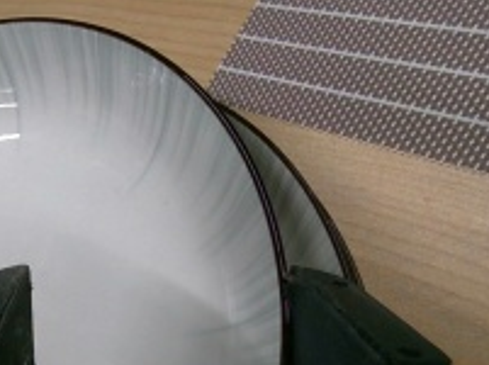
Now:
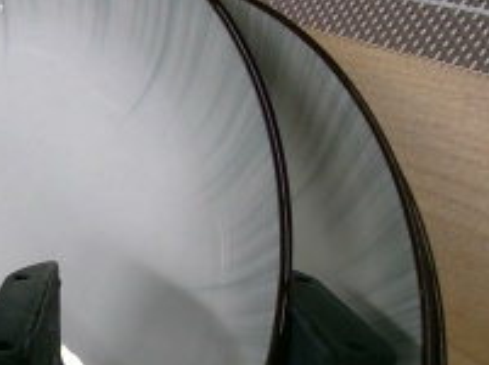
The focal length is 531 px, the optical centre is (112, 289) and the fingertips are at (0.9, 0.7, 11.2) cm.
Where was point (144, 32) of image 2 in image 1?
[144, 120]
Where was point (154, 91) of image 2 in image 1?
[155, 166]
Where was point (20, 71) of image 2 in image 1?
[34, 154]
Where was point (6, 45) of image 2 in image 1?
[20, 134]
